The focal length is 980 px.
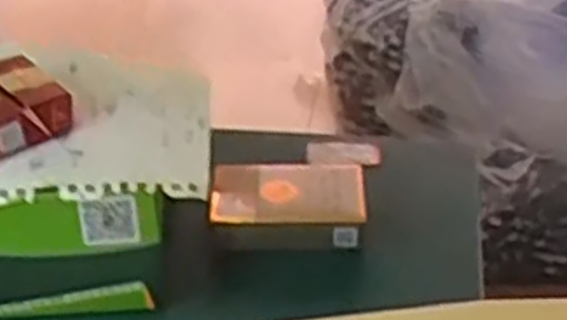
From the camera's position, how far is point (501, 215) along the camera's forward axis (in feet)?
5.014

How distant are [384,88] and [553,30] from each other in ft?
0.973

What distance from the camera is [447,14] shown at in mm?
1587

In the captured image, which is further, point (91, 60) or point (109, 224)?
point (91, 60)

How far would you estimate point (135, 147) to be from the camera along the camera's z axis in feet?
1.678

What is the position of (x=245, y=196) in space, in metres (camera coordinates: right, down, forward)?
(-0.022, 0.021, 0.563)

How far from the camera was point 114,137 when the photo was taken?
1.686 feet

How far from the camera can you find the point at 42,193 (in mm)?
477

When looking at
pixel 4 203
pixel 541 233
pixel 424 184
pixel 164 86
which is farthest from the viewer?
pixel 541 233

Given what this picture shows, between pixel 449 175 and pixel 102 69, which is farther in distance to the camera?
pixel 449 175

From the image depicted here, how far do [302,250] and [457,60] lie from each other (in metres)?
1.068

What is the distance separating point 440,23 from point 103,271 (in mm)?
1161

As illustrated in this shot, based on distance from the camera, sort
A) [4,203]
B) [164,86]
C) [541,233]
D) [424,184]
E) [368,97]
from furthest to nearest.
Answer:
[368,97] → [541,233] → [424,184] → [164,86] → [4,203]

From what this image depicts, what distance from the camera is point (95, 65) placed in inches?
22.16

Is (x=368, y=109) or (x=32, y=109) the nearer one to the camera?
(x=32, y=109)

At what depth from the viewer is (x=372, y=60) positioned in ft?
5.347

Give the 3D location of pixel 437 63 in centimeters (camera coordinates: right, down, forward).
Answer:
(24.4, -15.3, 155.8)

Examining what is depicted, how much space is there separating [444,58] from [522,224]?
288 millimetres

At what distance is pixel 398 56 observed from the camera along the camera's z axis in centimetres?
157.5

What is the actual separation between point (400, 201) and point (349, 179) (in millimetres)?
62

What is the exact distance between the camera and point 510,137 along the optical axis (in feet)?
5.025

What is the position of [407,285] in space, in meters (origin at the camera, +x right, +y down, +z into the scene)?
(0.075, 0.076, 0.602)

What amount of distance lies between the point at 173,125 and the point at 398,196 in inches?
6.99
